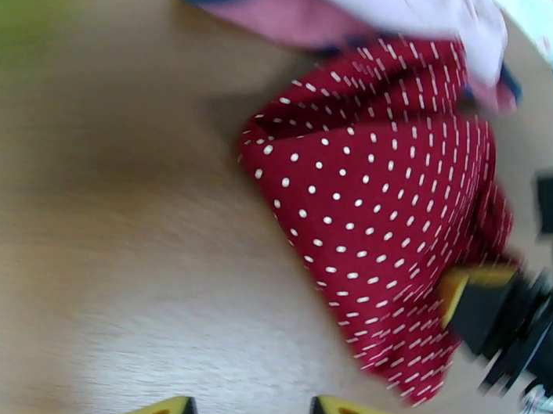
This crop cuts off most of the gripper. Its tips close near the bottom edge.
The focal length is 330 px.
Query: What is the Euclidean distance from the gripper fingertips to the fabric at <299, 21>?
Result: Looks like 0.194 m.
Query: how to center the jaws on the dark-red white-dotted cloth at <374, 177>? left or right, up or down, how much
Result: 0.059 m to the right and 0.040 m up should do it.
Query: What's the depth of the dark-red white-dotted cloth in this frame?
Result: Its depth is about 0.164 m.
